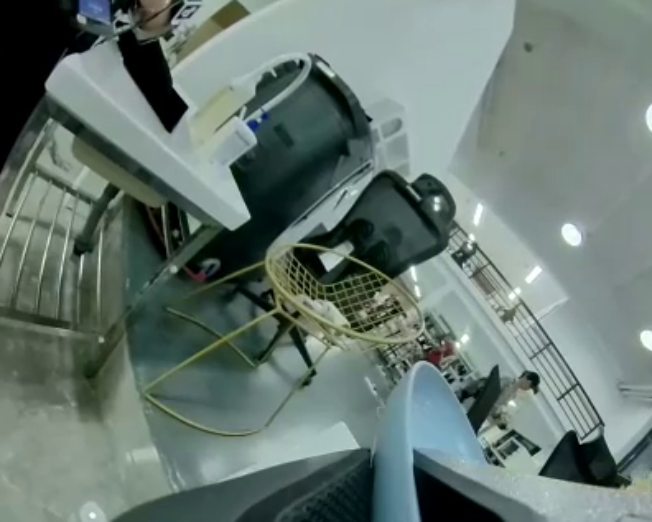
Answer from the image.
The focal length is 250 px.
Find the real distance, not the image one, between point <478, 344> and point <595, 264>. Give it in meters. Just the number.
3.32

camera to point <595, 264> distance pls
Give it in meters. Just the number.
3.56

Find how much deeper point <552, 269> is than point <308, 134> in this image. Give it in meters. Just the number.
3.69

Estimate depth: point <430, 94>. Give it in meters. Just the number.
2.40

Tell me whether point <295, 259> is closer to the camera than point <554, 412>. (Y/N)
Y.

How far off is point <478, 344> from whoever took this picture in meters? Just the number.
4.62

Point <430, 94> to point <295, 259>, how far in meters? Just the number.
2.49

